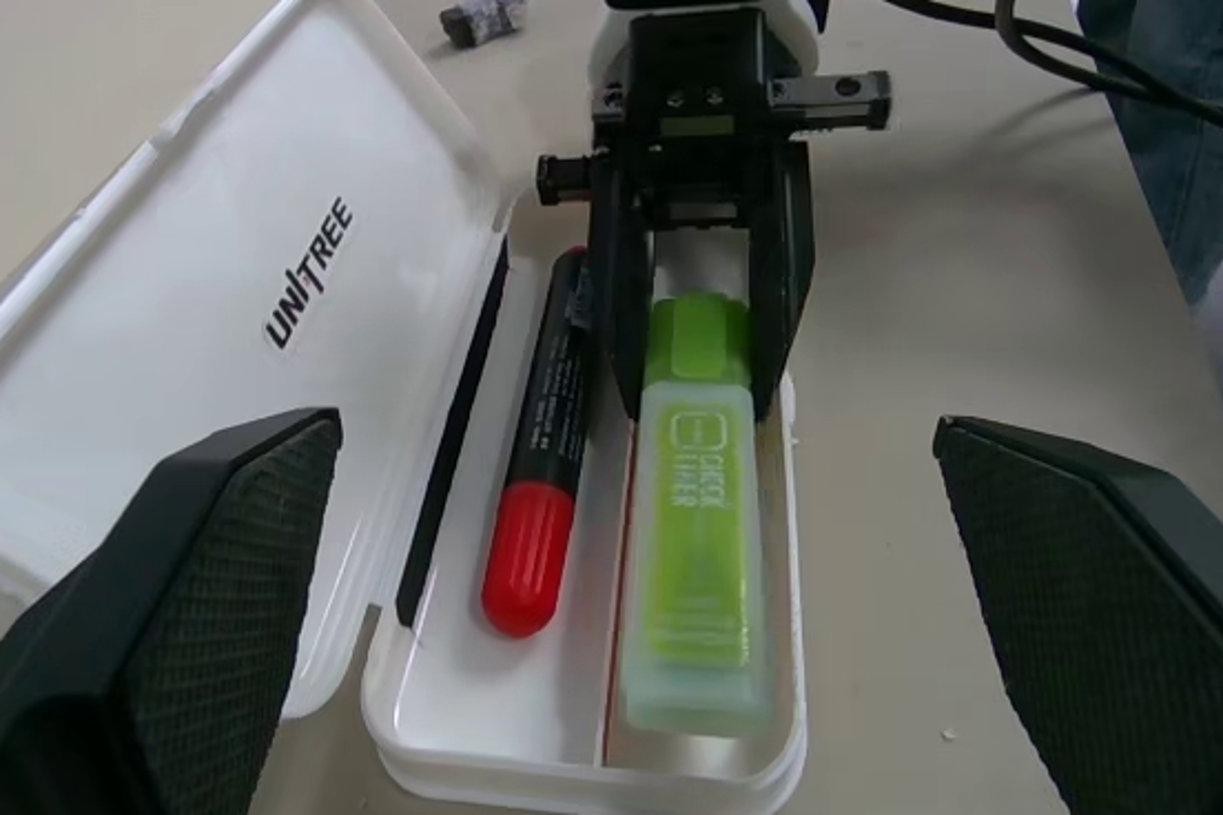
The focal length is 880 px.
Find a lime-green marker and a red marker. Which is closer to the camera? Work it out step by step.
Lime-green marker: pixel (699, 676), depth ≈ 15.8 cm
Red marker: pixel (530, 525), depth ≈ 20.1 cm
Comparison: 15.8 < 20.1
Closer to the camera: lime-green marker
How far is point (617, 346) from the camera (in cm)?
22.0
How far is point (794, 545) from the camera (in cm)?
19.2
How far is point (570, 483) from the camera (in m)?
0.21
